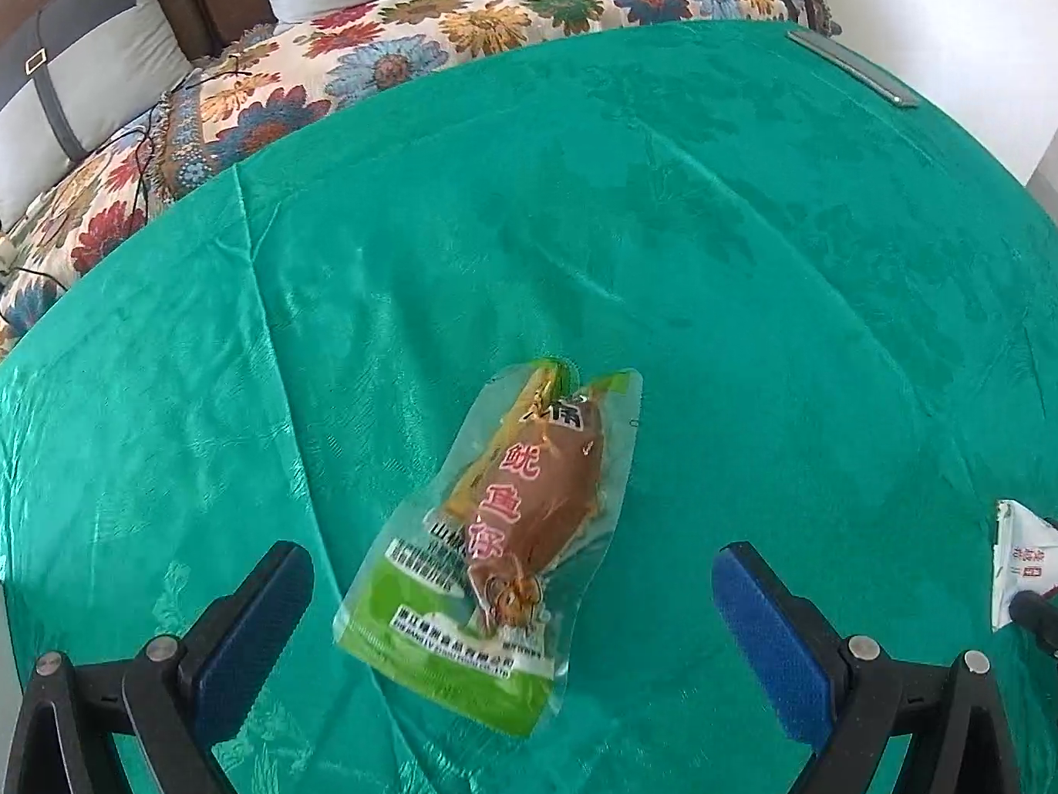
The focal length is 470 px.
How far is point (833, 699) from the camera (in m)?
0.050
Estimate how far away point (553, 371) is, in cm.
15.7
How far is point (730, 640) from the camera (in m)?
0.128
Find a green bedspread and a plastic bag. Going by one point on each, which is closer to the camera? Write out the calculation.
Green bedspread: at (869, 342), depth ≈ 16.7 cm
Plastic bag: at (462, 604), depth ≈ 12.4 cm
Comparison: 12.4 < 16.7
Closer: plastic bag
